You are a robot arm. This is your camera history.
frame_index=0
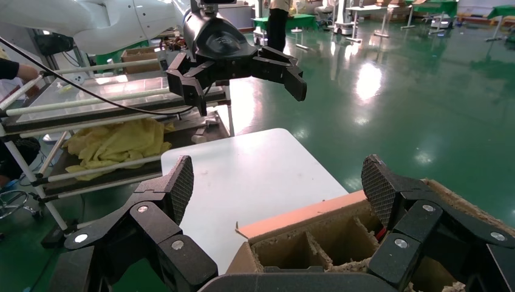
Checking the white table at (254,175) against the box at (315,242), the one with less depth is the box.
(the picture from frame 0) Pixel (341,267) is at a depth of 38 centimeters.
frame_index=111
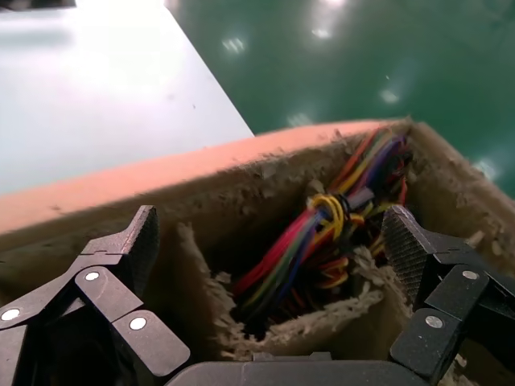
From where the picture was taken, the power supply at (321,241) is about 20 centimeters away.
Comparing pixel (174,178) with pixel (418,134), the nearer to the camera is pixel (174,178).
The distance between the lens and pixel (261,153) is 23 centimeters.
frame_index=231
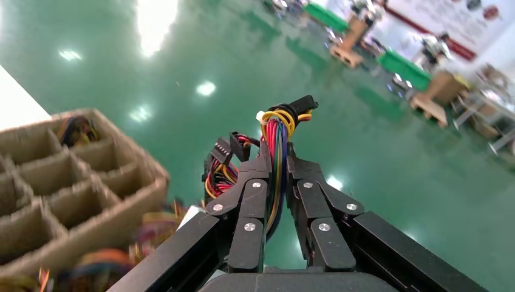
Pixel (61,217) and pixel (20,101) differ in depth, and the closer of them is pixel (61,217).
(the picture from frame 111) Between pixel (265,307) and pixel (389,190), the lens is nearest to pixel (265,307).
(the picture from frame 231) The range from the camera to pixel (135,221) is 51 centimeters.
